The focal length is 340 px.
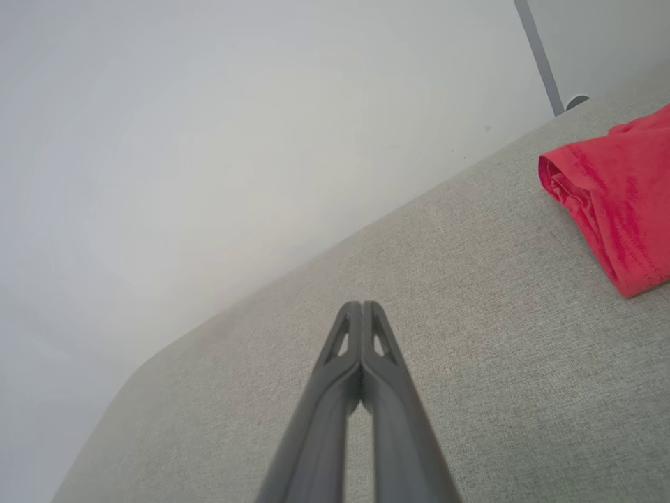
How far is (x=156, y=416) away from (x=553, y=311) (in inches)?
17.79

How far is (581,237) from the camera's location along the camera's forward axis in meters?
0.221

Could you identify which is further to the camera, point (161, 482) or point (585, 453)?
point (161, 482)

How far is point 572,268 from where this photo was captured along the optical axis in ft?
0.685

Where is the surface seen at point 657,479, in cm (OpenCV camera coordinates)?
(13.2, 9.4, 12.6)

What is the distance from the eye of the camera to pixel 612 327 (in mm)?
172

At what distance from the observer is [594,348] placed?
0.171 metres

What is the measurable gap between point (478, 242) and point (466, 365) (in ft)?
0.361

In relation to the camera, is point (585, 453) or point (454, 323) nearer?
point (585, 453)

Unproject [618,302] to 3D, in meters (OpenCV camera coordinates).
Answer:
(0.157, 0.029, 0.178)

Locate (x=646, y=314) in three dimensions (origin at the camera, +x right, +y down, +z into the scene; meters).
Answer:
(0.163, 0.033, 0.165)

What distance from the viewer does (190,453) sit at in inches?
13.08

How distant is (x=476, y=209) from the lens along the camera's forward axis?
0.315 m

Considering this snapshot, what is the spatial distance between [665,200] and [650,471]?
0.136m

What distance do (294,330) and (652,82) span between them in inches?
16.87

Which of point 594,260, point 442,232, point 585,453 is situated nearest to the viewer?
point 585,453

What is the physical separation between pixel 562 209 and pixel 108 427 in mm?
654

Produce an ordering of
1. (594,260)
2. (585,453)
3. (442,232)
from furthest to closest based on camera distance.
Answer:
(442,232)
(594,260)
(585,453)

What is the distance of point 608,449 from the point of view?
0.143 meters

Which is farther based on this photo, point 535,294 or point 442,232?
point 442,232

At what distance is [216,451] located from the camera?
1.012ft

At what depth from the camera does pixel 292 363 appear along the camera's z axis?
0.326 meters

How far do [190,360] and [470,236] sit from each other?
0.411 m
